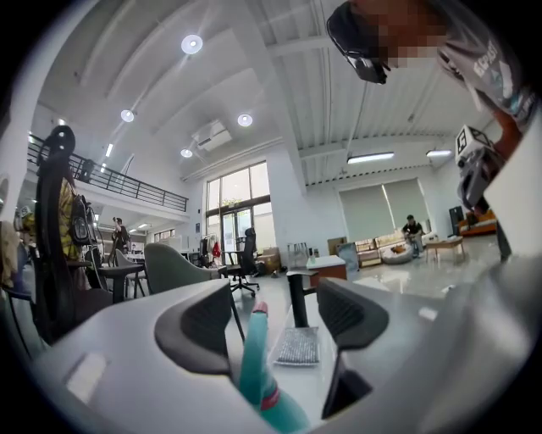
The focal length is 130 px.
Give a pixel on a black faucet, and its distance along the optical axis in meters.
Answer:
(297, 299), 0.324 meters

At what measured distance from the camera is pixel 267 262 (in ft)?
11.442

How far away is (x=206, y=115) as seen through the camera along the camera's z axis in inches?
154.27

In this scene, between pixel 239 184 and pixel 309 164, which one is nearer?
pixel 309 164

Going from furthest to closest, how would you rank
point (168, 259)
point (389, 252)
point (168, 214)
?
1. point (168, 214)
2. point (389, 252)
3. point (168, 259)

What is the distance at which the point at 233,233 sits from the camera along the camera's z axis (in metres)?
5.263

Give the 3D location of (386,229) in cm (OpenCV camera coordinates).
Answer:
(384.8, 43.0, 352.7)

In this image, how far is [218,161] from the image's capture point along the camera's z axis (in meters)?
5.246

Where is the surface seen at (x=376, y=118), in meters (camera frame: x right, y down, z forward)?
(1.867, -1.807, 1.595)

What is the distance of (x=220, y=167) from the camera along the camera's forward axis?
574.6 centimetres

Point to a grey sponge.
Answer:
[297, 346]

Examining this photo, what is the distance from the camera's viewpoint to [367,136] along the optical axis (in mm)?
2067

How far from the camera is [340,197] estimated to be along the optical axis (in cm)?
412.6

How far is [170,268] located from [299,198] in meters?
4.266

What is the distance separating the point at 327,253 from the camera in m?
3.848

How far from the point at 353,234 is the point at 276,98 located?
4.186m

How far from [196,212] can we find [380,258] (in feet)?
25.441

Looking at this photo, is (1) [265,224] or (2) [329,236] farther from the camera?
(1) [265,224]

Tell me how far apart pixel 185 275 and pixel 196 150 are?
642.1cm
